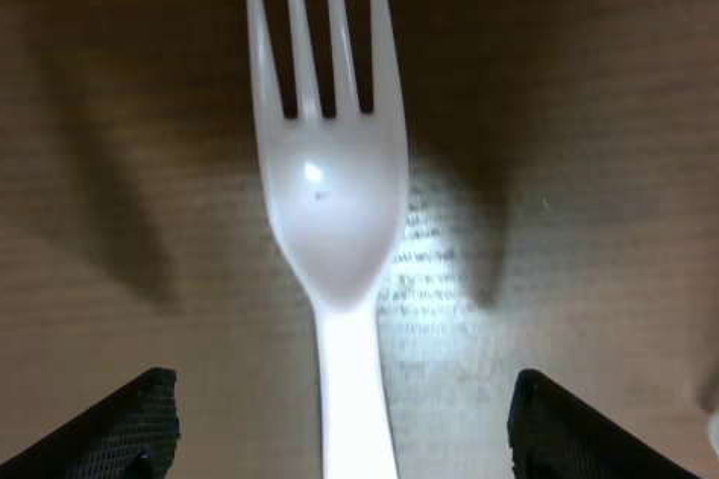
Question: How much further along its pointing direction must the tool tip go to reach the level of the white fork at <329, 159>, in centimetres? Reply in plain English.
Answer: Moving straight along its axis, the tool tip reaches the level of the white fork at <329, 159> after 0.7 cm.

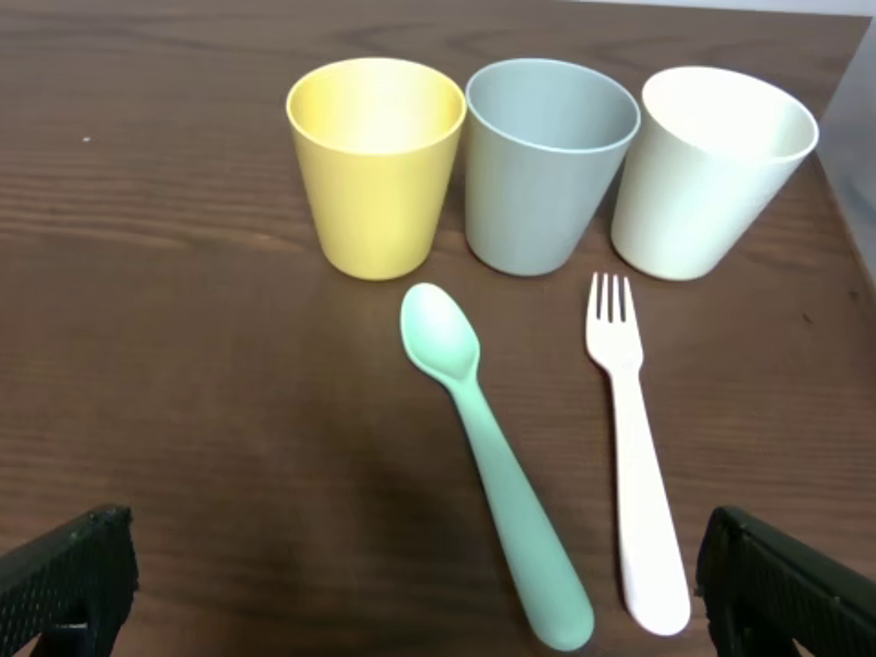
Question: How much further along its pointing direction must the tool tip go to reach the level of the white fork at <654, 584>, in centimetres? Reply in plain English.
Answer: Moving straight along its axis, the tool tip reaches the level of the white fork at <654, 584> after 7.2 cm.

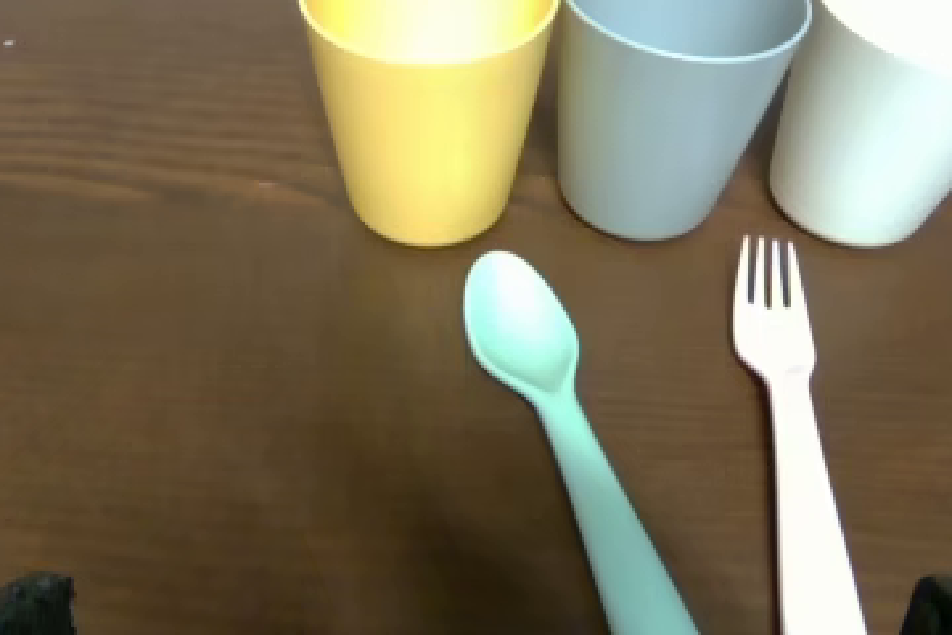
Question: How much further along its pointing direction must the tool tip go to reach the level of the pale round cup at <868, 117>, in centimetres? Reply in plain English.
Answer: Moving straight along its axis, the tool tip reaches the level of the pale round cup at <868, 117> after 19.3 cm.

